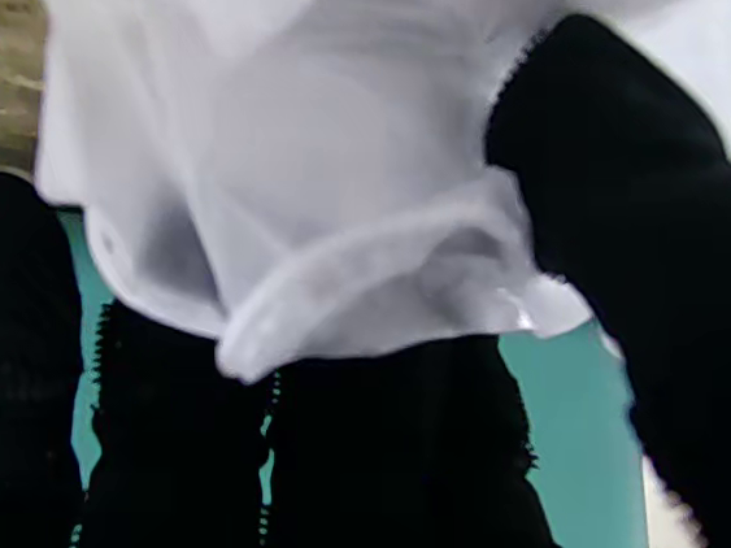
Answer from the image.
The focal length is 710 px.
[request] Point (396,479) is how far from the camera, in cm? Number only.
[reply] 9.5
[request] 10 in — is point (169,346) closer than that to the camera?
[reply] yes
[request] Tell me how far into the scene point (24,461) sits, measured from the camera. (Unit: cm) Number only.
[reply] 9.7
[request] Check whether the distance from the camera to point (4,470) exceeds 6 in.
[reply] no
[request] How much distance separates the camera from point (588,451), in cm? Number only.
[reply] 22.3
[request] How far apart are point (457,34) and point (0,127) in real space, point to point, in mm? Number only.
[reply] 99
